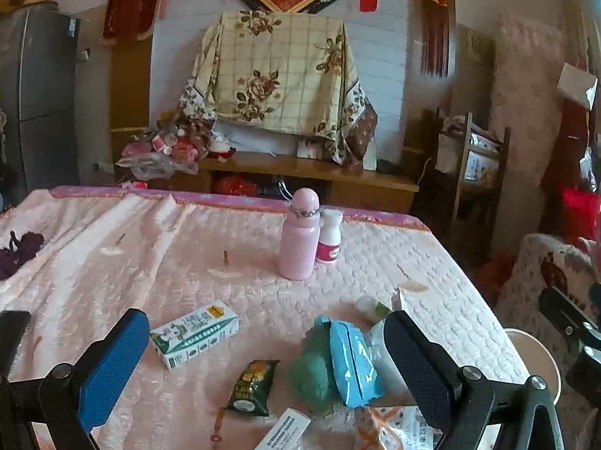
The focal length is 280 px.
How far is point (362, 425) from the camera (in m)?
0.232
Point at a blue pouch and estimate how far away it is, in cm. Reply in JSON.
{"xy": [360, 385], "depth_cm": 27.3}
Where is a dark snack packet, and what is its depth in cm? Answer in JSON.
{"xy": [248, 398], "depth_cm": 27.6}
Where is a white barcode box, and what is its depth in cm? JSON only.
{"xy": [284, 435], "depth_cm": 21.0}
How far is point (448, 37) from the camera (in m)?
1.257
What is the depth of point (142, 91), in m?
1.630
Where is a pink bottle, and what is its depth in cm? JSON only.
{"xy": [302, 225], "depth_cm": 47.7}
